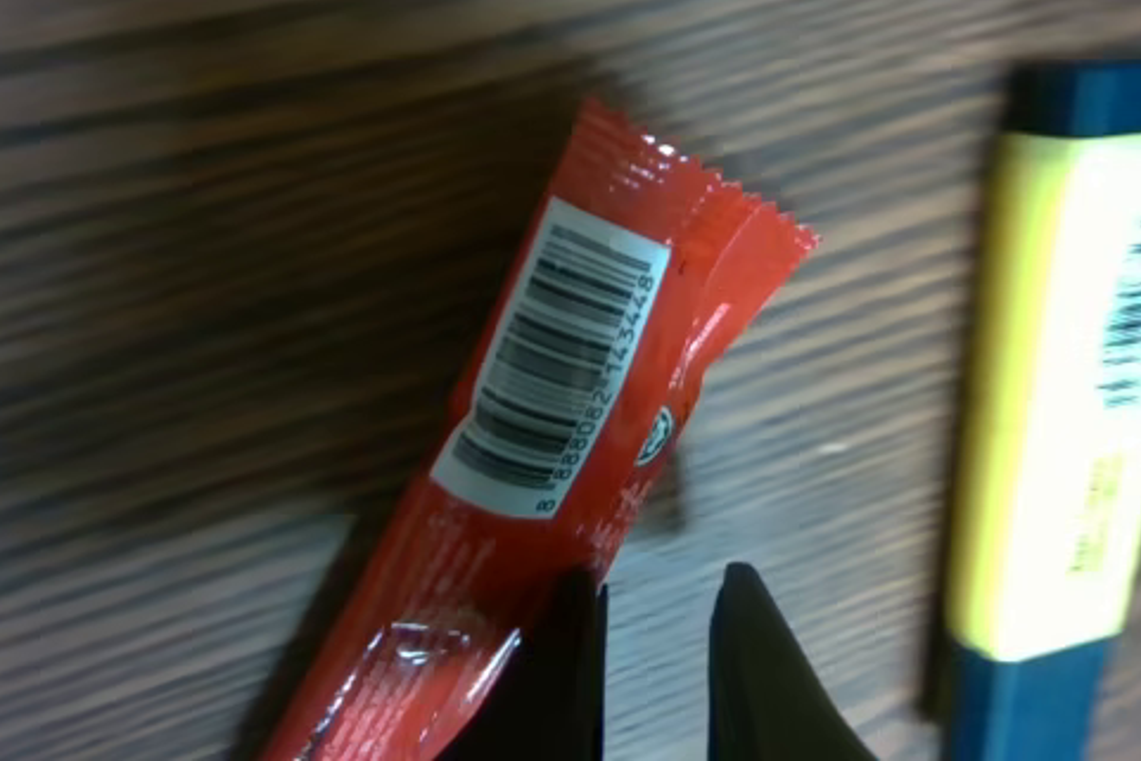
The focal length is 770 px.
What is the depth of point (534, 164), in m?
0.082
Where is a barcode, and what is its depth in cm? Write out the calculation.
Position in the image: (513, 456)
Opposite edges: (491, 510), (614, 225)
Size in the image = sqrt((614 - 491)**2 + (510 - 225)**2) = 310 px
Real size ~ 3.4 cm
Distance from the camera = focal length * real size / size in the image = 770 * 3.4 / 310 = 8.4 cm
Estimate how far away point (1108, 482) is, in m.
0.105
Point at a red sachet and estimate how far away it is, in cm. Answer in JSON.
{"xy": [660, 252], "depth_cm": 8.1}
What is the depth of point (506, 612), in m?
0.090
